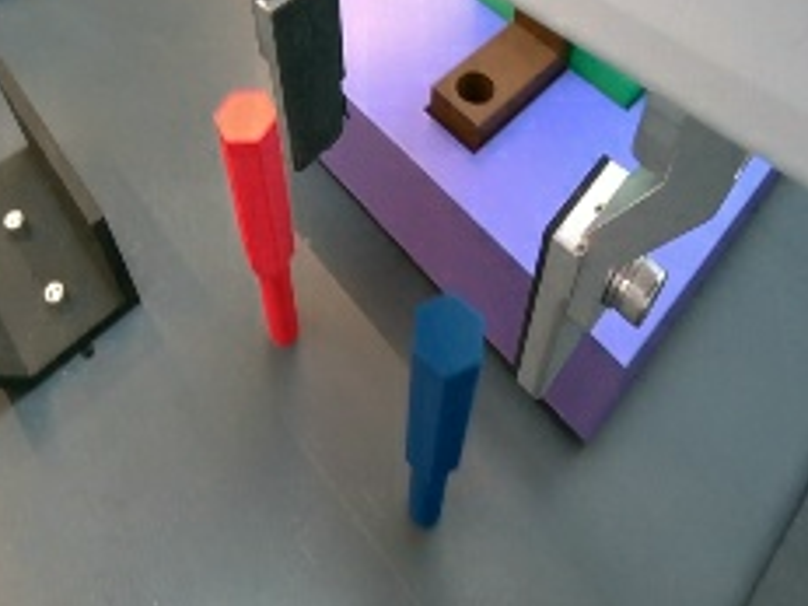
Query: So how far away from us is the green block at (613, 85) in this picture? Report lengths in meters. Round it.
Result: about 0.27 m
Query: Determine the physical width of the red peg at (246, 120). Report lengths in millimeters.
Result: about 19 mm
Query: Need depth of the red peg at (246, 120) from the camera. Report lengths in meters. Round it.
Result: about 0.19 m
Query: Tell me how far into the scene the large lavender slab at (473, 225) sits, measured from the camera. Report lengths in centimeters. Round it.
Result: about 24 cm
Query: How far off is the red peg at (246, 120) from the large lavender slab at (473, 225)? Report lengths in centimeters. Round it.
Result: about 10 cm
